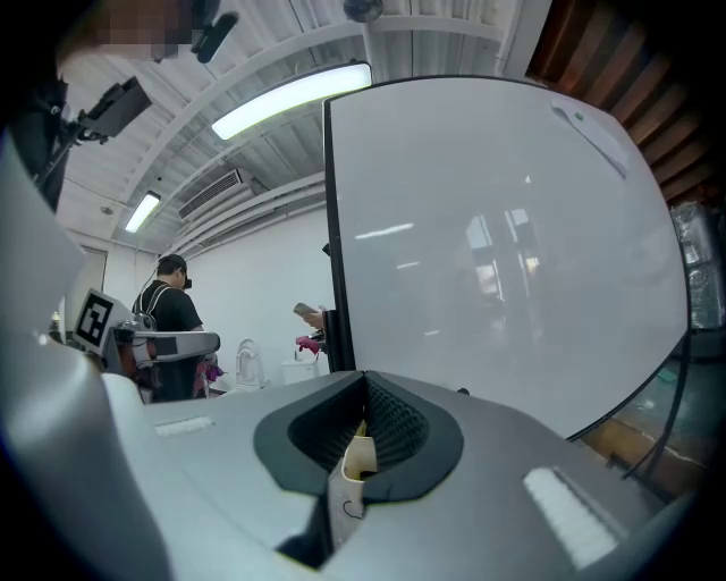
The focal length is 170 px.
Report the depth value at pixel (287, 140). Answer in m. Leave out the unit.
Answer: 1.355
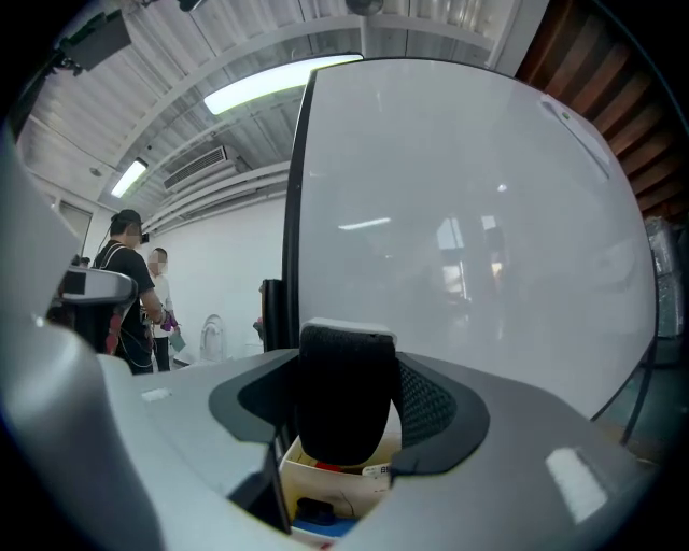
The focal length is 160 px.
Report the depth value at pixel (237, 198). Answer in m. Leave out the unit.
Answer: 2.152
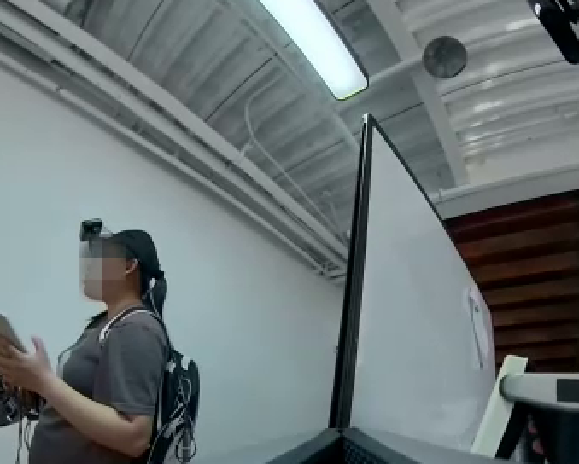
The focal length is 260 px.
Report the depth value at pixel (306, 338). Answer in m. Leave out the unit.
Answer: 2.119
